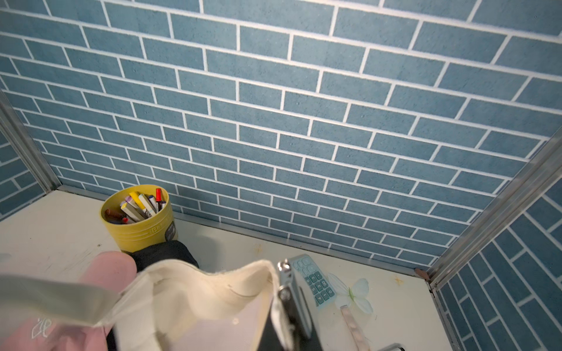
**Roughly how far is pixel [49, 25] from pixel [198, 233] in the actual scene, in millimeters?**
about 512 millimeters

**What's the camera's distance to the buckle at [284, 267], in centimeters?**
about 8.7 centimeters

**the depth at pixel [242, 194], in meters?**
about 0.548 meters

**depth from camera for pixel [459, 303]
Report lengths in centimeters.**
about 50.4 centimeters

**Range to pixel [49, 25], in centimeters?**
about 39.4 centimeters

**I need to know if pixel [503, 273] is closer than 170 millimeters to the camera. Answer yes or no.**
no

